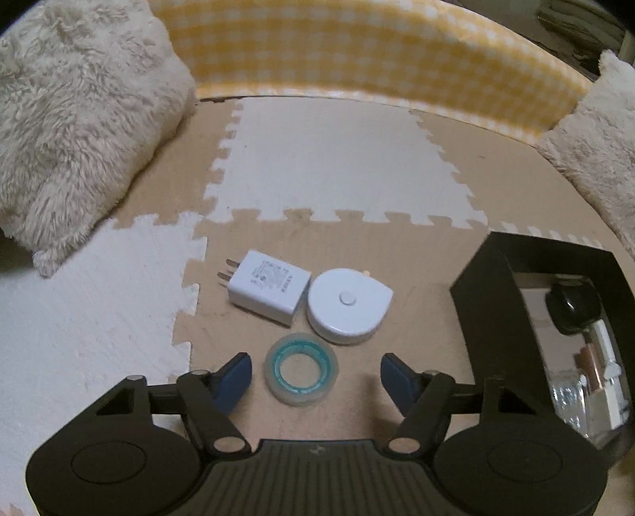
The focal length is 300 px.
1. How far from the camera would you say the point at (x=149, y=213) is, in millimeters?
243 millimeters
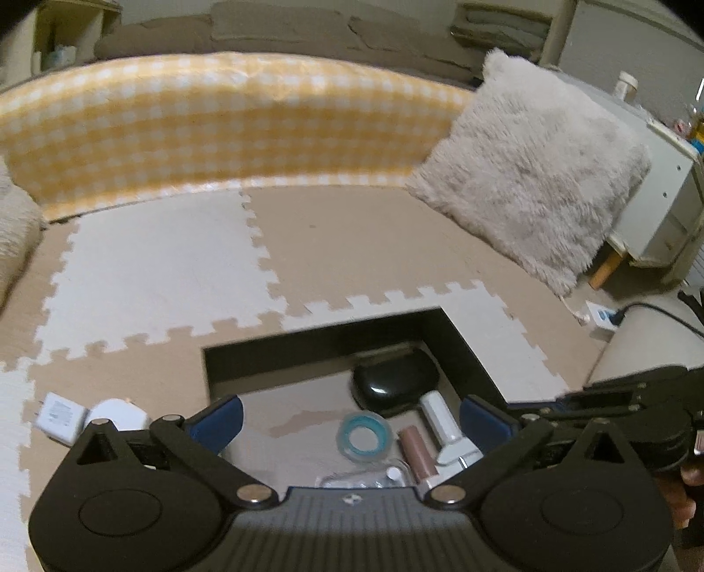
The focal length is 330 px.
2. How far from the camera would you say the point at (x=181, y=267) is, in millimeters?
347 millimeters
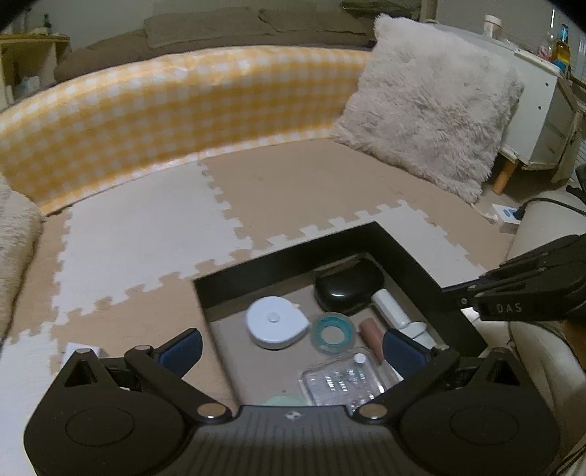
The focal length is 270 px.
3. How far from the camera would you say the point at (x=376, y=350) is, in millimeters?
236 millimeters
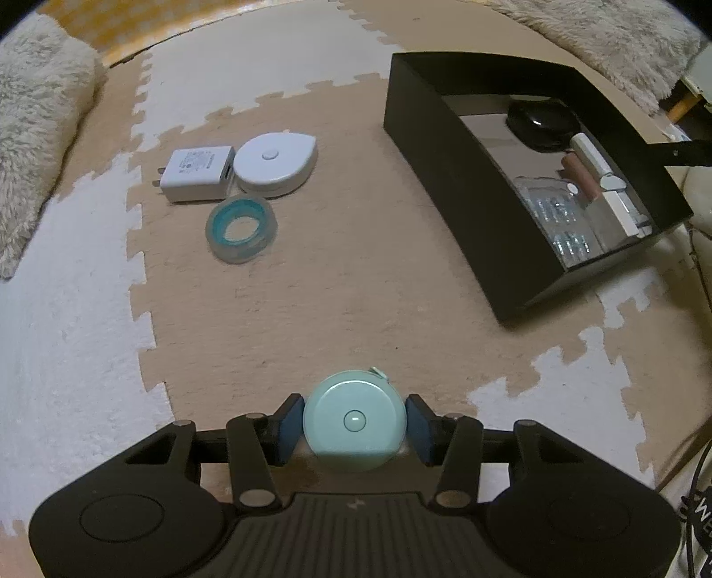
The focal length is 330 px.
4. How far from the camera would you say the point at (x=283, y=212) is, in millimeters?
201 millimeters
